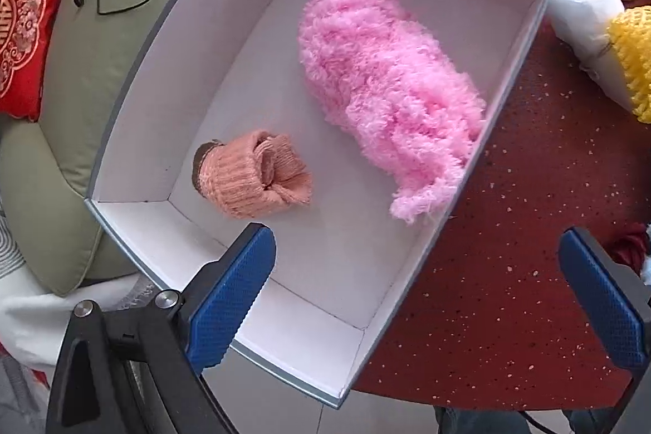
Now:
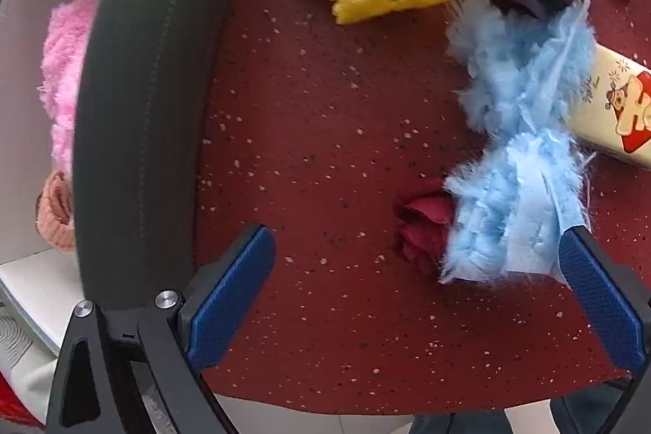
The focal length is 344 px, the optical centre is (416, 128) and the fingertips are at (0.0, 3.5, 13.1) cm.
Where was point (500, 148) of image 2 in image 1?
out of view
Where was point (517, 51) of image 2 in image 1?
out of view
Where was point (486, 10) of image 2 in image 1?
out of view
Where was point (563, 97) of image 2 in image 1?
out of view
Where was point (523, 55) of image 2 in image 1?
out of view
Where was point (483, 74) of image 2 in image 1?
out of view
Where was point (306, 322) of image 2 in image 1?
[498, 322]
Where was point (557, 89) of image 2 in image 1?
out of view
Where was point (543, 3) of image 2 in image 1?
out of view
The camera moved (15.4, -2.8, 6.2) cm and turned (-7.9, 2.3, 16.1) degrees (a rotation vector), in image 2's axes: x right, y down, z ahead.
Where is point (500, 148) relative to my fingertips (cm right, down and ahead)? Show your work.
Match in image 1: out of view, so can't triangulate
Estimated depth ≈ 14.2 cm
Right of the camera = (x − centre x) × depth / focal length = (500 − 416) × 14.2 / 344 = 3.5 cm
Down from the camera = (y − centre y) × depth / focal length = (148 − 128) × 14.2 / 344 = 0.8 cm
Offset = (right, down, depth) − fingertips = (3.5, 0.8, 14.2) − (0.0, 3.5, 13.1) = (3.5, -2.7, 1.1) cm
Between the fingers? no
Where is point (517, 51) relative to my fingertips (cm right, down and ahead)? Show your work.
Match in image 1: out of view, so can't triangulate
Estimated depth ≈ 14.7 cm
Right of the camera ≈ 4.6 cm
Down from the camera ≈ -3.4 cm
Offset = (right, down, depth) − fingertips = (4.6, -3.4, 14.7) − (0.0, 3.5, 13.1) = (4.6, -6.9, 1.6) cm
Between the fingers? no
